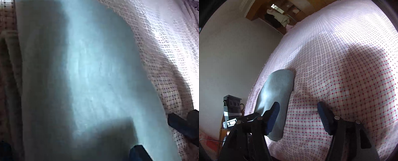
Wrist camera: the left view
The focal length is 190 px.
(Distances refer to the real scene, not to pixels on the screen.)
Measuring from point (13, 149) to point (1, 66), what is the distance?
0.187ft

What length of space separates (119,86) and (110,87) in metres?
0.010

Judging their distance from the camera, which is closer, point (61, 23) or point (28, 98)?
point (28, 98)

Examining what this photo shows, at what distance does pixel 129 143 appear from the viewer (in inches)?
5.02

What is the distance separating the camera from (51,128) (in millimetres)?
101

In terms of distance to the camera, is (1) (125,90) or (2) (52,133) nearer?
(2) (52,133)

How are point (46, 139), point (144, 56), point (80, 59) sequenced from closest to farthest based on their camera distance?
point (46, 139) → point (80, 59) → point (144, 56)

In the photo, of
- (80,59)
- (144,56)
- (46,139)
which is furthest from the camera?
(144,56)

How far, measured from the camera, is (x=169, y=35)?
470mm

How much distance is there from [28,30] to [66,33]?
0.093 ft

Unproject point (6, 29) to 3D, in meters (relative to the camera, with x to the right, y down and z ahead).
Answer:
(-0.075, -0.044, 0.141)

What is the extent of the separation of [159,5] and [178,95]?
0.387m

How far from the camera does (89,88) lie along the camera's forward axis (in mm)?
126

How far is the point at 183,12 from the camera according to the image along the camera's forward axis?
2.972ft

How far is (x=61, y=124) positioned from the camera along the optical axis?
10.4 cm

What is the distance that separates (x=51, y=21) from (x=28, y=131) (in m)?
0.083

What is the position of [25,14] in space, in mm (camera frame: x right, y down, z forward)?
(-57, -54, 138)

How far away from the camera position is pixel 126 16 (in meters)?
0.322

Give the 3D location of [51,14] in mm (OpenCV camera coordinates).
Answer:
(-36, -53, 141)

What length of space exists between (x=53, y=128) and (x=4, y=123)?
3.4 cm

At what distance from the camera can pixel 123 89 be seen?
15.0cm

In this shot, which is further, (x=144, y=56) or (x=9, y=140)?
(x=144, y=56)

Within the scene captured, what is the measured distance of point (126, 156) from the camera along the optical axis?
0.397 feet
